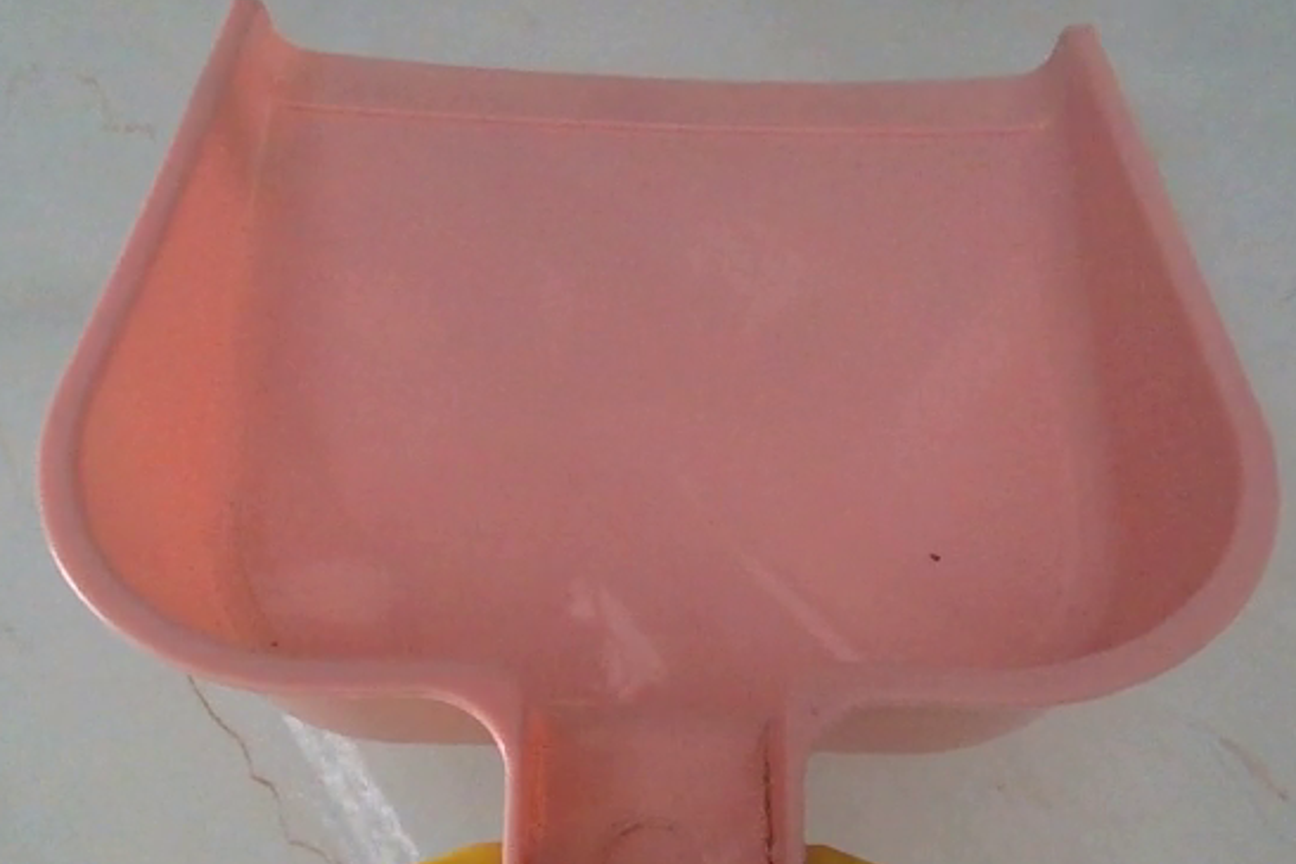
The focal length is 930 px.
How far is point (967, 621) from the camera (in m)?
0.132
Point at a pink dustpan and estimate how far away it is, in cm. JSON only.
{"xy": [655, 427], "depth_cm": 14.2}
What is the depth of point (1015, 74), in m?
0.162
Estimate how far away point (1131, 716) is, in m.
0.154
